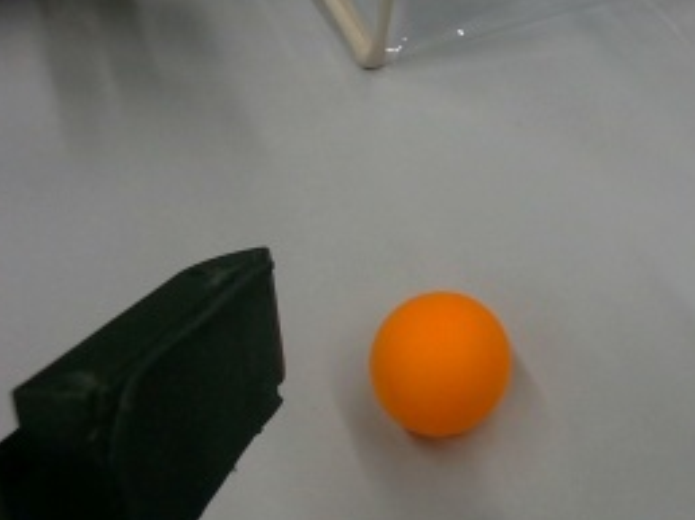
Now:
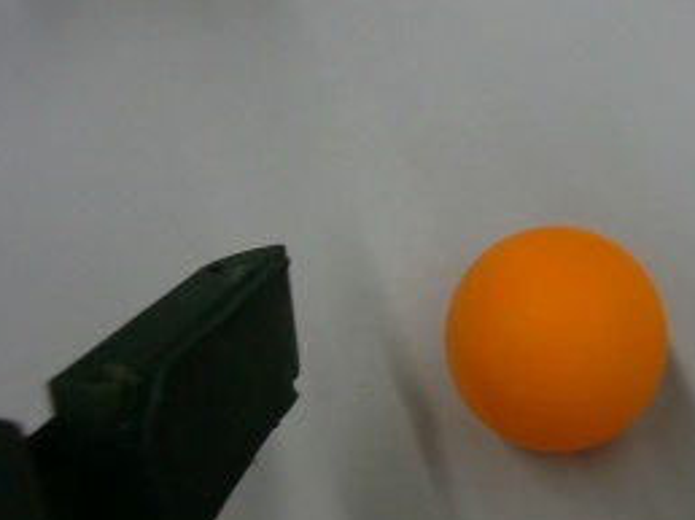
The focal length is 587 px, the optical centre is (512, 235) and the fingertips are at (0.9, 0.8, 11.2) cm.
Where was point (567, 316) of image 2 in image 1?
[443, 344]
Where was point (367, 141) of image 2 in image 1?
[315, 241]
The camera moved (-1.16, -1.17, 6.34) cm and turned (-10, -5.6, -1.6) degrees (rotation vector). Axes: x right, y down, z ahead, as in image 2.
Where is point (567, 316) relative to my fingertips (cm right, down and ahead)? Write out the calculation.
Match in image 1: (443, 344)
Lens distortion: small
Corrected for the turn = (443, 344) rotated by (10, 5.6, 1.6) degrees = (500, 239)
Disparity in y = 239 − 316 = -77 px
Pixels from centre = 239 − 235 = 4 px
Depth = (focal length × move down − pixels from centre × move ahead) ÷ disparity = (587 × (-1.17) − 4 × 6.34) ÷ (-77) = (-686.79 − 25.36) ÷ (-77) = -712.15 ÷ (-77) = 9.2 cm
Right of the camera = (x − centre x) × depth ÷ focal length = (567 − 512) × 9.2 ÷ 587 = 0.9 cm
Down from the camera = (y − centre y) × depth ÷ focal length = (316 − 235) × 9.2 ÷ 587 = 1.3 cm
Offset = (right, down, depth) − fingertips = (0.9, 1.3, 9.2) − (0.9, 0.8, 11.2) = (0.0, 0.5, -2.0) cm
Between the fingers? yes
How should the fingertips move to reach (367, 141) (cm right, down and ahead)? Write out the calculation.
Match in image 1: (315, 241)
Lens distortion: small
Corrected for the turn = (315, 241) rotated by (10, 5.6, 1.6) degrees = (376, 134)
Disparity in x = 376 − 367 = 9 px, too small to triangulate
Estimated depth ≈ 14.6 cm
Right of the camera = (x − centre x) × depth ÷ focal length = (367 − 512) × 14.6 ÷ 587 = -3.6 cm
Down from the camera = (y − centre y) × depth ÷ focal length = (141 − 235) × 14.6 ÷ 587 = -2.3 cm
Offset = (right, down, depth) − fingertips = (-3.6, -2.3, 14.6) − (0.9, 0.8, 11.2) = (-4.5, -3.1, 3.4) cm
Between the fingers? no
